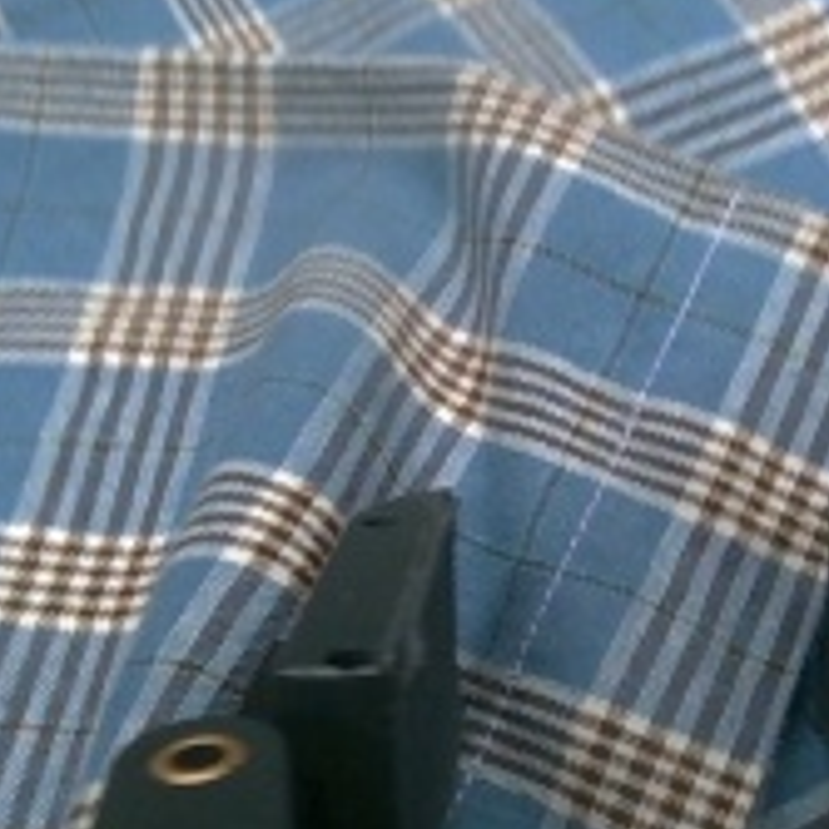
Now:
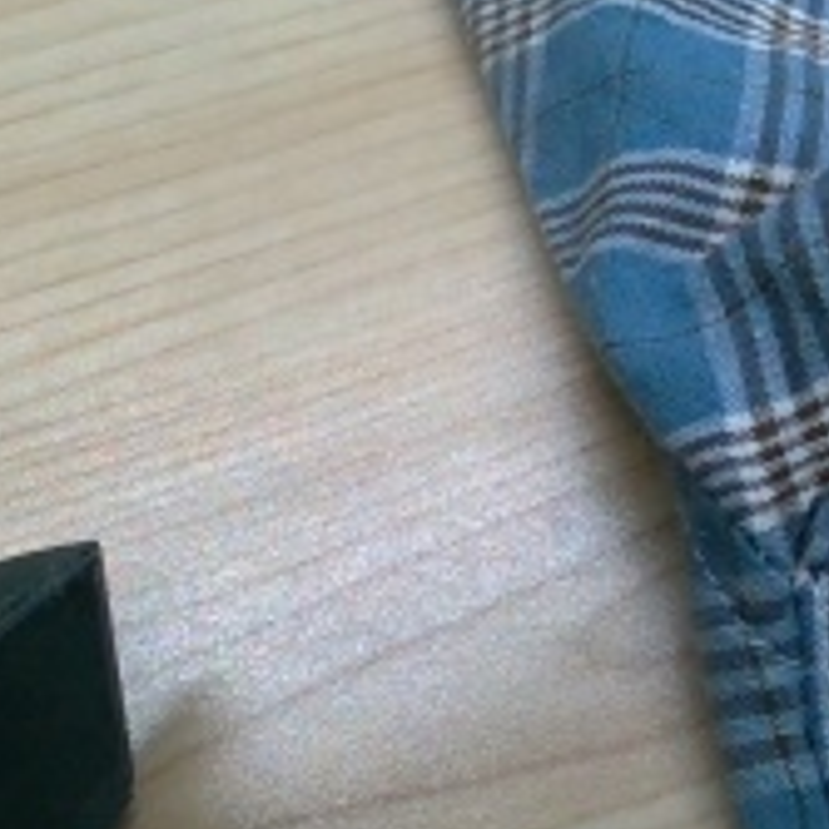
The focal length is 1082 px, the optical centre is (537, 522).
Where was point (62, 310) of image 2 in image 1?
out of view
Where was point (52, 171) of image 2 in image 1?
out of view
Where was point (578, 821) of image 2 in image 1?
out of view
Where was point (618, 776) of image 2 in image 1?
out of view
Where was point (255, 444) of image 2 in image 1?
out of view
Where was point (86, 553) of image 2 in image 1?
on the gripper
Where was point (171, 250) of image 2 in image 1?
out of view
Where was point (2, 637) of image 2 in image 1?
on the gripper
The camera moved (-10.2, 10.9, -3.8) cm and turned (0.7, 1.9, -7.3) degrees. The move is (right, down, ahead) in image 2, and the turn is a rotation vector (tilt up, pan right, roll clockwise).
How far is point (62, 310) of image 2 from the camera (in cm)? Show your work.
In image 1: out of view, so can't triangulate
Depth by eye ≈ 11.9 cm
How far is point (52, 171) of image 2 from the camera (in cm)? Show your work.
In image 1: out of view, so can't triangulate
Depth by eye ≈ 12.8 cm
